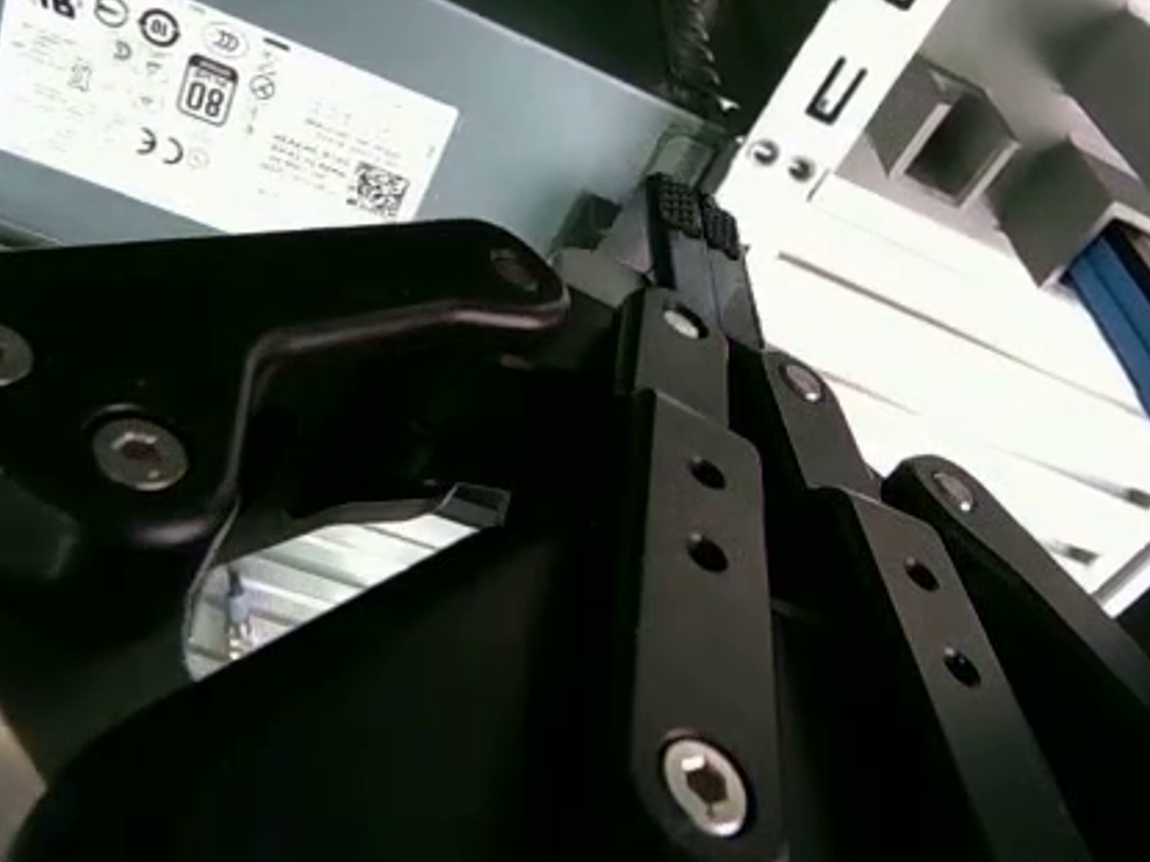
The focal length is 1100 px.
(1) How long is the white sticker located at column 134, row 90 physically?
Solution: 7.8 cm
